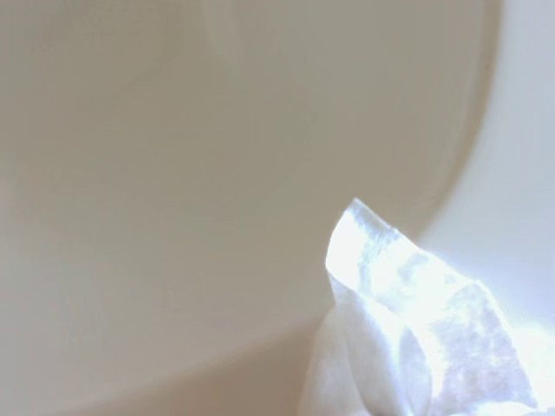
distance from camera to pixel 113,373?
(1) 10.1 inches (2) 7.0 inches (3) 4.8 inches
2
